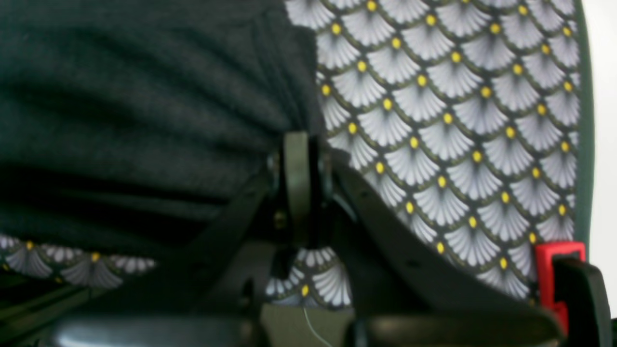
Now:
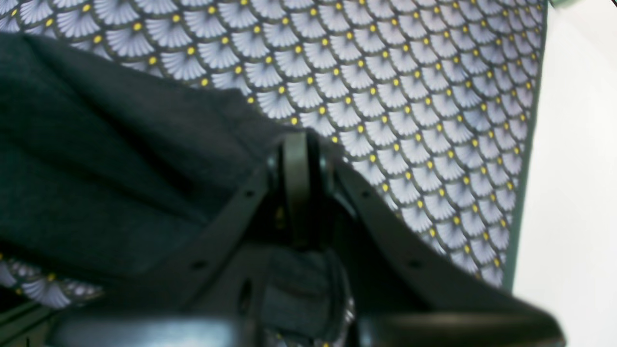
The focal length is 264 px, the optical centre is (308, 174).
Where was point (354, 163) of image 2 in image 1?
[310, 39]
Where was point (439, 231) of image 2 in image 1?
[460, 112]
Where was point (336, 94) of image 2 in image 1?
out of view
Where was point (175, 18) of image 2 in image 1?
out of view
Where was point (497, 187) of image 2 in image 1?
[550, 33]
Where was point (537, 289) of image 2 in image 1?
out of view
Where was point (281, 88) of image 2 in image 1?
out of view
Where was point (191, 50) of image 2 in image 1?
out of view
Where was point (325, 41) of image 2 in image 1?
out of view
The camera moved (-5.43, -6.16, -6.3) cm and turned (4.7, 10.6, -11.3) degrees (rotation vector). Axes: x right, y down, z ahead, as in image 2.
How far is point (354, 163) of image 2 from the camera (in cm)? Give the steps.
In image 1: (310, 39)
Lens distortion: small
With the camera's turn undone = (310, 39) rotated by (-4.7, -10.6, 11.3) degrees = (286, 63)
Parallax in y = 63 - 163 = -100 px
Pixels from centre = 63 - 174 = -111 px
Depth = (focal length * move down - pixels from centre * move ahead) / parallax = (264 * (-6.16) - (-111) * (-6.3)) / (-100) = (-1626.24 - 699.3) / (-100) = -2325.54 / (-100) = 23.3 cm
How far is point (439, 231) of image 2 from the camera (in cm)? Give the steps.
In image 1: (460, 112)
Lens distortion: small
With the camera's turn undone = (460, 112) rotated by (-4.7, -10.6, 11.3) degrees = (406, 162)
Parallax in y = 162 - 231 = -69 px
Pixels from centre = 162 - 174 = -12 px
Depth = (focal length * move down - pixels from centre * move ahead) / parallax = (264 * (-6.16) - (-12) * (-6.3)) / (-69) = (-1626.24 - 75.6) / (-69) = -1701.84 / (-69) = 24.7 cm
